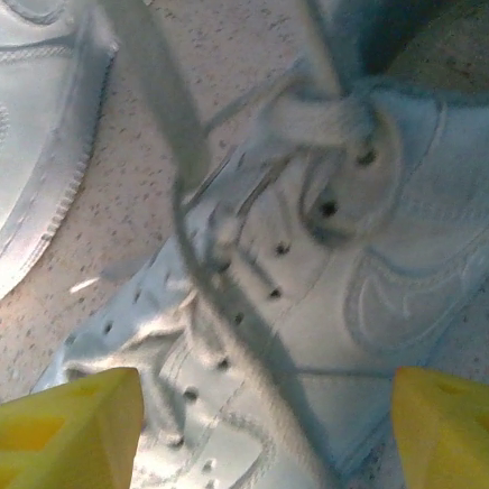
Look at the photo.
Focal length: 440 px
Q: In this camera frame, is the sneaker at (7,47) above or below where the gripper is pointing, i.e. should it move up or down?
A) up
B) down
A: A
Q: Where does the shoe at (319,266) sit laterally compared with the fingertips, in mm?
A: 12 mm right
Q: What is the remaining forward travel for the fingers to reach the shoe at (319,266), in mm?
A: 19 mm
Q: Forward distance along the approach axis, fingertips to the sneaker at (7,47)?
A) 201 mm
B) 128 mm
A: B
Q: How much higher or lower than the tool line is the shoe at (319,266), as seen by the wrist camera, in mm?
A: 19 mm up
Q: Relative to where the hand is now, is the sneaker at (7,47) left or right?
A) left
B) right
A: A
